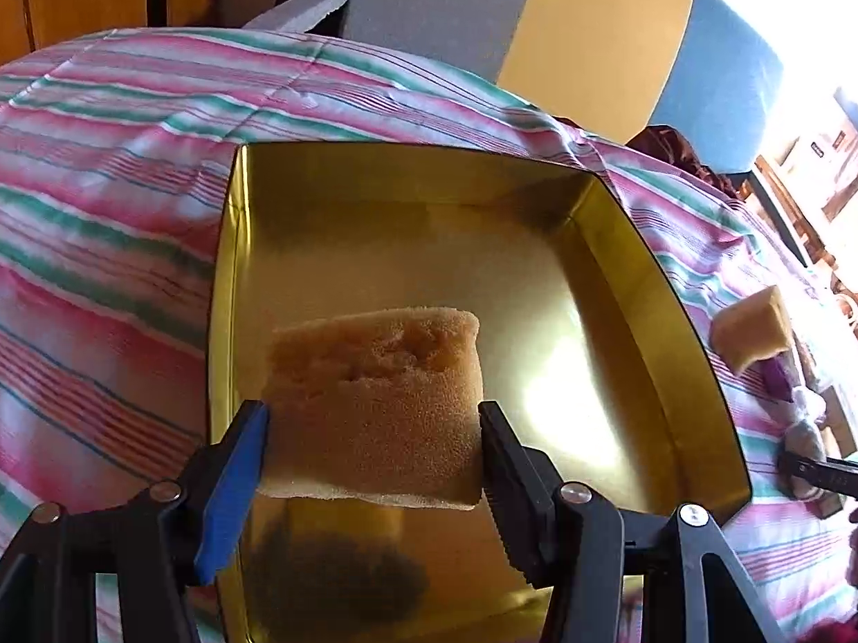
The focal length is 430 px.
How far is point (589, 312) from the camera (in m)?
0.279
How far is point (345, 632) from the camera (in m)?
0.143
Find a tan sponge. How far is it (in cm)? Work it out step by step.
Position in the image: (372, 400)
Endpoints: (267, 403), (476, 408)
Size in the image = √((476 − 267)² + (408 − 403)²) = 209 px
Physical size ≈ 5.5 cm
Depth = focal length × physical size ÷ size in the image = 430 × 5.5 ÷ 209 = 11.3 cm
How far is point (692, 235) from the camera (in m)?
0.395
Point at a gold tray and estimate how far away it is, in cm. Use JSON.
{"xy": [591, 354], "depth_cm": 25.7}
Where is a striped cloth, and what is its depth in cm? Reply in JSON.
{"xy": [23, 263], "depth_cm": 22.2}
